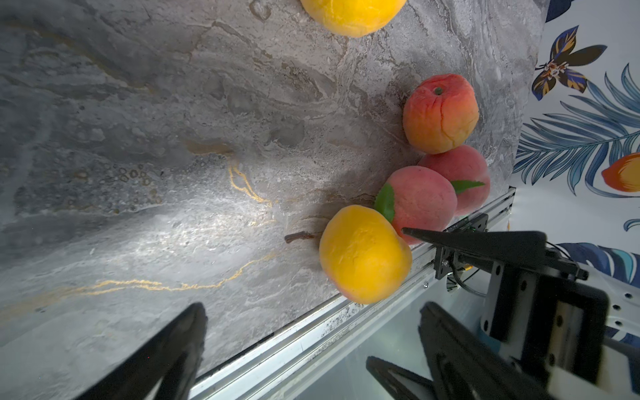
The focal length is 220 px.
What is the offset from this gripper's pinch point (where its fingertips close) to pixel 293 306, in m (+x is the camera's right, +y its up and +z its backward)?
(-0.022, -0.058, -0.127)

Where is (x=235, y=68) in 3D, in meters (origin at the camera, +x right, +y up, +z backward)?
(-0.051, 0.073, -0.145)

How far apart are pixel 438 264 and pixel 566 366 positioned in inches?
10.25

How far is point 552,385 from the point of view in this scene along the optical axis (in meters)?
0.140

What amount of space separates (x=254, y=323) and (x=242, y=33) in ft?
0.697

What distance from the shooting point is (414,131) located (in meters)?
0.228

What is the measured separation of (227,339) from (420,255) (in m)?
0.295

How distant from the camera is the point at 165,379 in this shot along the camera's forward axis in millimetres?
79

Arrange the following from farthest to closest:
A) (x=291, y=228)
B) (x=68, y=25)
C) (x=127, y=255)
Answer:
1. (x=291, y=228)
2. (x=127, y=255)
3. (x=68, y=25)

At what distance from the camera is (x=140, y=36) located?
0.116m

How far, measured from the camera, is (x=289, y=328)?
8.89 inches

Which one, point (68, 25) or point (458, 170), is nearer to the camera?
point (68, 25)

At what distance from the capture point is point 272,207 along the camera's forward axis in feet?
0.601

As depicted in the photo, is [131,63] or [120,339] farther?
[120,339]

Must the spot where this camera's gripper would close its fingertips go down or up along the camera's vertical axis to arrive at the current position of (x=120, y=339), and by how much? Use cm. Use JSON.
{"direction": "down", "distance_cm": 3.9}

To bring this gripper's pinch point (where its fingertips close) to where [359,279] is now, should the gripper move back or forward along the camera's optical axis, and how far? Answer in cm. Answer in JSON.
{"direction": "forward", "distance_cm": 7.8}

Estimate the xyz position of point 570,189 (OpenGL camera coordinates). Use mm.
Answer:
(591, -1, -516)

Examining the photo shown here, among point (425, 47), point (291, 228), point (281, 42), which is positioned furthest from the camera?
point (425, 47)

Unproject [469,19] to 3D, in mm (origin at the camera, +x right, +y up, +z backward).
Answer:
(204, 209, -294)

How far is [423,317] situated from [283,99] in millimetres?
153

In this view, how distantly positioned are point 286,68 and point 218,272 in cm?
15.1

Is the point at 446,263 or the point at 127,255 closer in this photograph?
the point at 127,255

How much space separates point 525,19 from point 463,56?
23.0 centimetres

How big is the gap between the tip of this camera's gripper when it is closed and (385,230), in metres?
0.102

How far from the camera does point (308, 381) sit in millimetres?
261

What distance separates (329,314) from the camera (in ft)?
0.849

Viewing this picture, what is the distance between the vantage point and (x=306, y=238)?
21.0 centimetres
